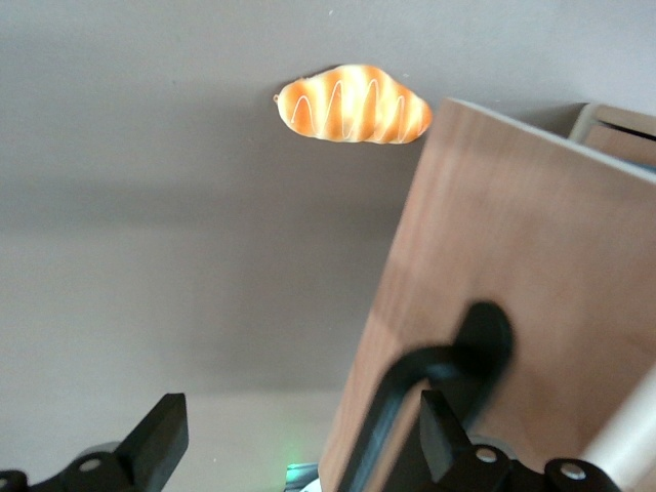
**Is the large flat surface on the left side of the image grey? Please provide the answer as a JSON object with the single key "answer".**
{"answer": "yes"}

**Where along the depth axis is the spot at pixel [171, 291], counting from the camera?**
The camera is separated from the spot at pixel [171, 291] by 0.407 m.

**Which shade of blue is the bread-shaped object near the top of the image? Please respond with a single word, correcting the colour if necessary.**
Orange

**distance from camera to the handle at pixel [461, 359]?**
The camera depth at the handle at pixel [461, 359] is 0.163 m.

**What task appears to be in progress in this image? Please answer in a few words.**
Apparently opening or closing a drawer

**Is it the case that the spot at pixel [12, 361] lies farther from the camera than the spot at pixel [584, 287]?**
Yes

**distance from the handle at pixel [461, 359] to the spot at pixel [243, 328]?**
Going straight from the handle at pixel [461, 359] to the spot at pixel [243, 328] covers 0.327 m.

